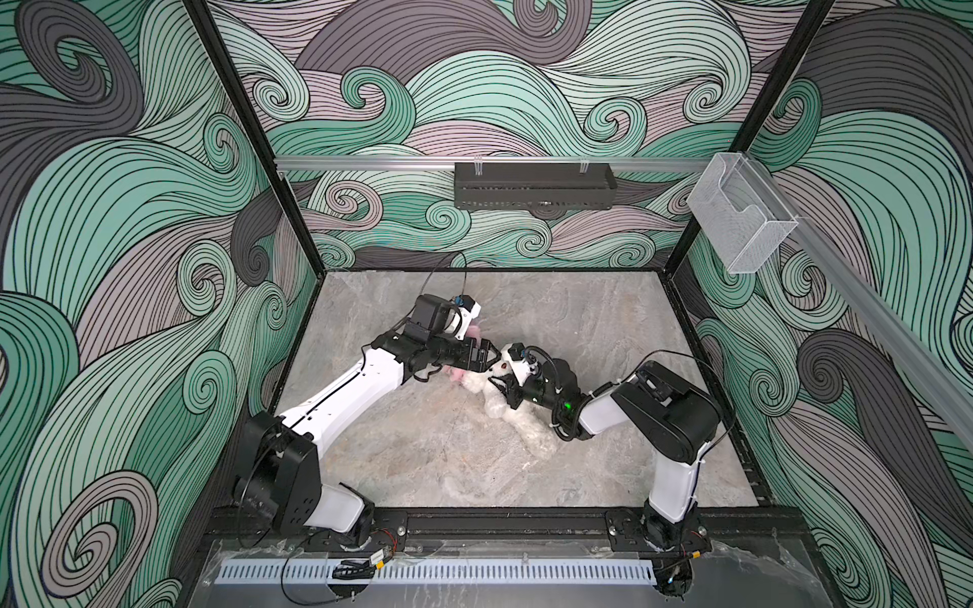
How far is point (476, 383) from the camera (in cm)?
86.2
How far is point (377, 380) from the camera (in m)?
0.537
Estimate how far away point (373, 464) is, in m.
0.839
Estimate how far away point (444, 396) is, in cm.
94.7
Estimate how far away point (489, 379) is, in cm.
87.9
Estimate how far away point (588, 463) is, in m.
0.838
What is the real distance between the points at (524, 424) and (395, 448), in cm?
30.8
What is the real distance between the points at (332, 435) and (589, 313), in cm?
84.5
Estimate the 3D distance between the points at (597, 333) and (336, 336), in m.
0.759
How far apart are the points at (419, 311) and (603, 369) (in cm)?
58.5
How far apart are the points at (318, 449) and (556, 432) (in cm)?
47.3
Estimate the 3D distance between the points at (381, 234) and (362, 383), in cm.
73.6
